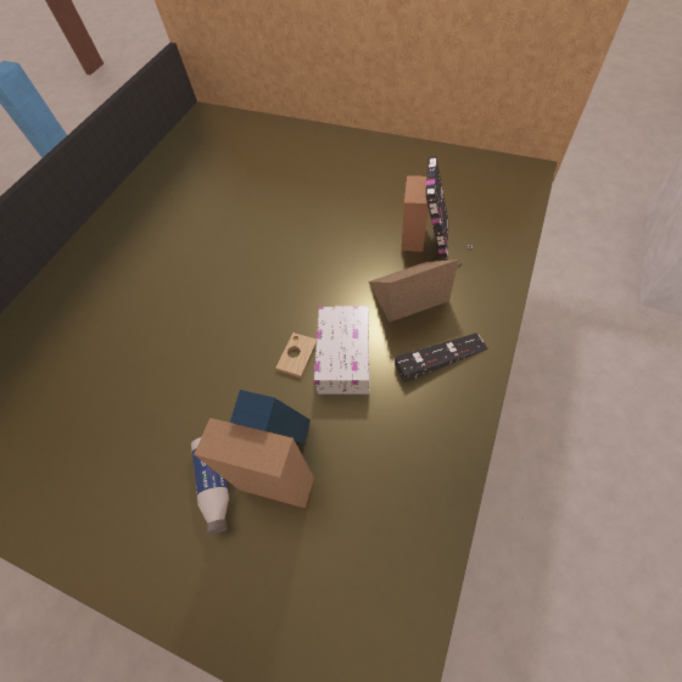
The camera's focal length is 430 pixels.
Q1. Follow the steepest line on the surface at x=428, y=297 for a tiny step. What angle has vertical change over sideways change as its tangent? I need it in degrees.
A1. 90

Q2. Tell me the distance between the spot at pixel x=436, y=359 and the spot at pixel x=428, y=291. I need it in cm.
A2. 13

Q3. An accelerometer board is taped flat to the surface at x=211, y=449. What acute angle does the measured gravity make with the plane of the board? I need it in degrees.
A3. 90

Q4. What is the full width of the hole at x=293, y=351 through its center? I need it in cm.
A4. 3

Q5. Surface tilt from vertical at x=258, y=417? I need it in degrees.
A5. 76

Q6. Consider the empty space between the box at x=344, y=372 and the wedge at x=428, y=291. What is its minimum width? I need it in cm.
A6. 4

